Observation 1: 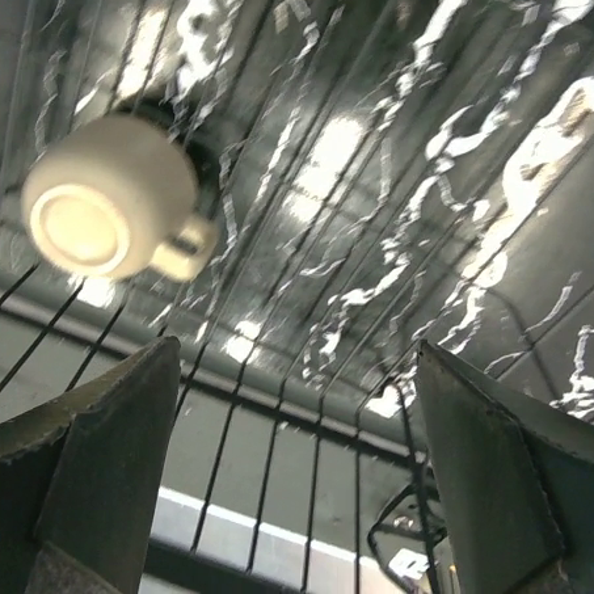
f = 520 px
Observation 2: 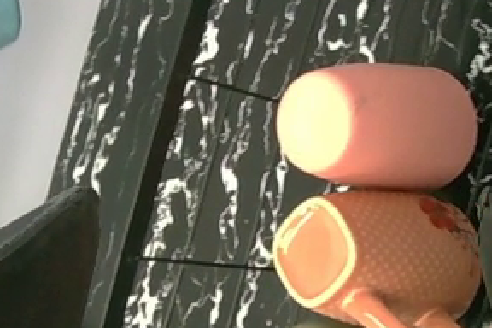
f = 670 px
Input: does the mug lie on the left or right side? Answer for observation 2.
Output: right
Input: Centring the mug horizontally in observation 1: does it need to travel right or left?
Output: right
